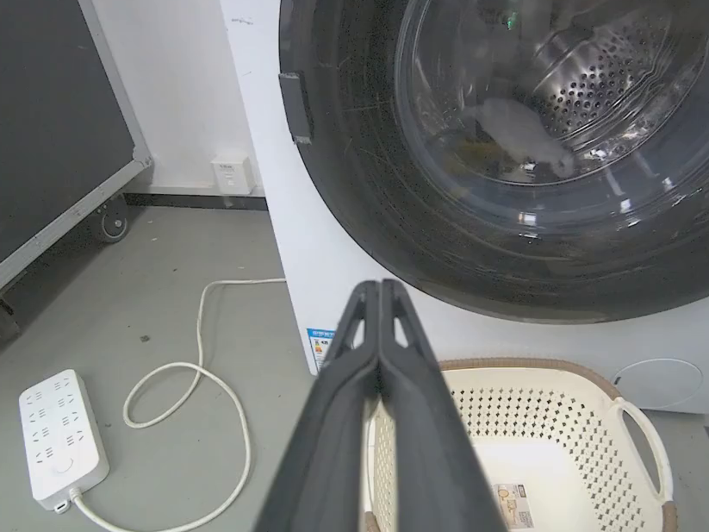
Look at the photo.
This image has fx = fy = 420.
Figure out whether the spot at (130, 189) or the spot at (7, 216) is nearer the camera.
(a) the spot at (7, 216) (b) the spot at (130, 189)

a

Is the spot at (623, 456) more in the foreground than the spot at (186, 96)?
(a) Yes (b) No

a

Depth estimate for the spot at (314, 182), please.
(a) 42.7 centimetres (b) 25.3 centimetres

a

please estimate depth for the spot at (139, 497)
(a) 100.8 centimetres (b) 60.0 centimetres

b

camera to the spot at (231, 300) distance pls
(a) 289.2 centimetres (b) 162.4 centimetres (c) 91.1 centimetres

c

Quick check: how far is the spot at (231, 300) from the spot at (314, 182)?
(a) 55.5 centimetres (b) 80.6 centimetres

a

